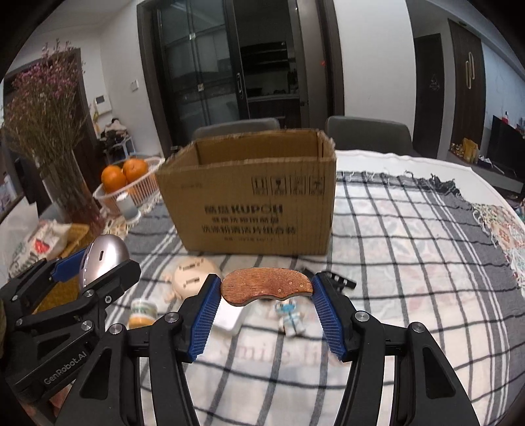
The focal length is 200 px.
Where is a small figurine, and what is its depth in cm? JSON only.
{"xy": [289, 316], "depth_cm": 20.8}
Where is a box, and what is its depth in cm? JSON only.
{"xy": [249, 203], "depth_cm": 23.9}
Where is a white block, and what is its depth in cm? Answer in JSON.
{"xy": [228, 316], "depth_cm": 21.1}
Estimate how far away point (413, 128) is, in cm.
113.1
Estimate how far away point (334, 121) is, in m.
0.655
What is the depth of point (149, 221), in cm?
42.4
